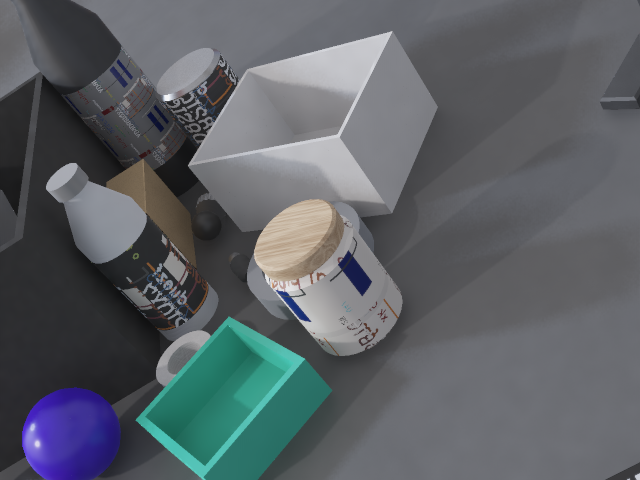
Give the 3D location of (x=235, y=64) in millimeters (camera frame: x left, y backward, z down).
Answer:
(99, -1156, -206)

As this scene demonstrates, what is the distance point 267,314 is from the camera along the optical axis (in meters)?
0.787

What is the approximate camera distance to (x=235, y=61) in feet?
3.812

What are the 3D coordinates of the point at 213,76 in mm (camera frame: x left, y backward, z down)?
(98, -905, -150)

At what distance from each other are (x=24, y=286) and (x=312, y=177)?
0.239 metres

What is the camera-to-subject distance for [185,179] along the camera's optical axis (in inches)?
39.23

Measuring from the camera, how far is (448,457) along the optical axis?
0.593m

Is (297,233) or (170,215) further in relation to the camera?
(170,215)

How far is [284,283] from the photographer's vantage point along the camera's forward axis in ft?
2.161

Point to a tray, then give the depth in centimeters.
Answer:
[229,398], 73.5 centimeters

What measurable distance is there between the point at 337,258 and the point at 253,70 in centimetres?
31.8

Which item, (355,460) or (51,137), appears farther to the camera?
(51,137)

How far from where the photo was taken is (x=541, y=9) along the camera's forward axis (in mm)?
885

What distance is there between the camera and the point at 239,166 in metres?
0.819

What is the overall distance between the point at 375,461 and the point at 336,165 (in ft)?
0.820

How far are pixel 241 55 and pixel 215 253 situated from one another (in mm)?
357

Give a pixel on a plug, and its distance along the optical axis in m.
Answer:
[239, 265], 0.824 m

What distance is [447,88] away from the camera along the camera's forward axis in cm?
87.7

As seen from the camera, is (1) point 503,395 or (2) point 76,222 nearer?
(1) point 503,395
